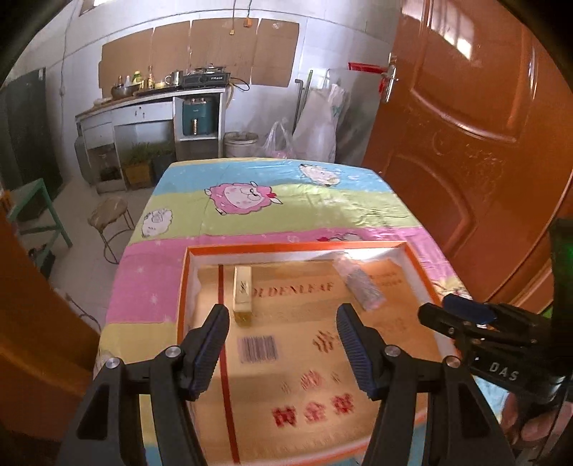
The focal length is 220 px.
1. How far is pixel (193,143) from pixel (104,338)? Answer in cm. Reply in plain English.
The Euclidean distance from pixel (193,143) to pixel (104,338) measures 158.0 centimetres.
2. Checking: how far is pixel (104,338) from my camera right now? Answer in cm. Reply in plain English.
In camera coordinates, pixel (104,338) has a depth of 16.2 centimetres.
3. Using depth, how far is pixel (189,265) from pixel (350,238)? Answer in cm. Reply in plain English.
The Euclidean distance from pixel (189,265) to pixel (350,238) measures 23.5 centimetres.
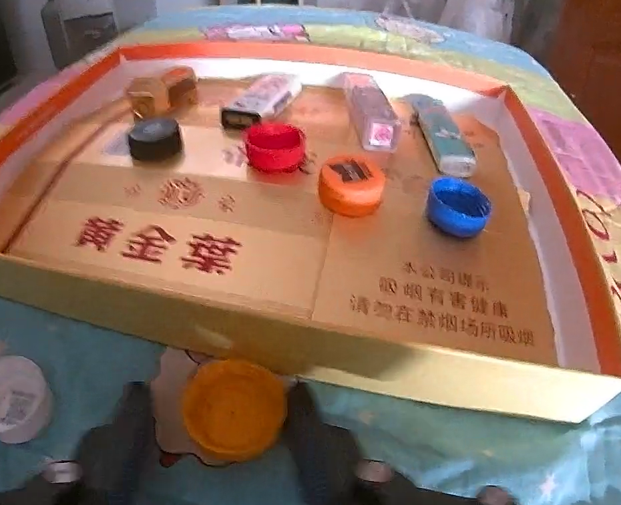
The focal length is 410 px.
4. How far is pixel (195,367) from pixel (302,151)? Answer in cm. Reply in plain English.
The Euclidean distance from pixel (195,367) to pixel (302,151) measures 11.6 centimetres.
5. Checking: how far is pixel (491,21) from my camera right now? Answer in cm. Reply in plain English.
In camera coordinates, pixel (491,21) has a depth of 108.7 centimetres.
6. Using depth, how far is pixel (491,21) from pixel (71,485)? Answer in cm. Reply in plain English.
The Euclidean distance from pixel (491,21) to pixel (71,485) measures 145.1 centimetres.
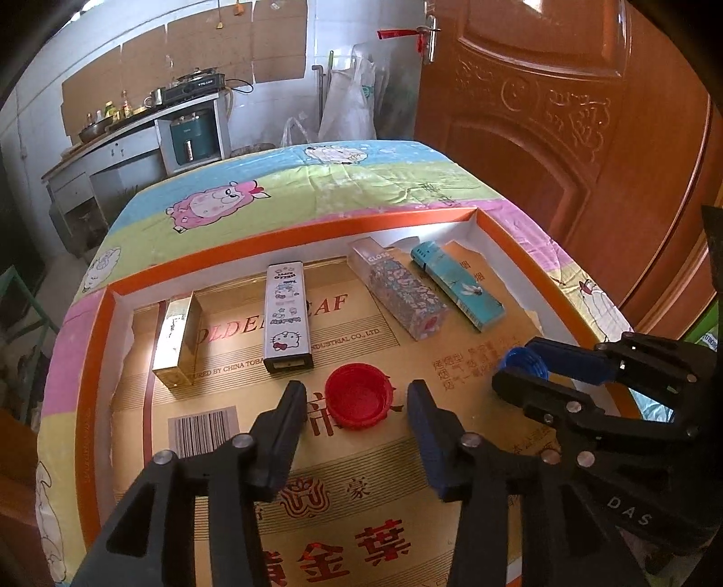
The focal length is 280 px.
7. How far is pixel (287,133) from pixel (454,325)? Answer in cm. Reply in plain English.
The Euclidean distance from pixel (287,133) to pixel (454,325) measures 111.9 centimetres.
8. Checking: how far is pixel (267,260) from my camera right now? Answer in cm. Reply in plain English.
In camera coordinates, pixel (267,260) has a depth of 18.0 centimetres.
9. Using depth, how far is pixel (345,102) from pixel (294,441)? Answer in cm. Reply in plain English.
The Euclidean distance from pixel (345,102) to pixel (294,441) measures 132.6 centimetres.
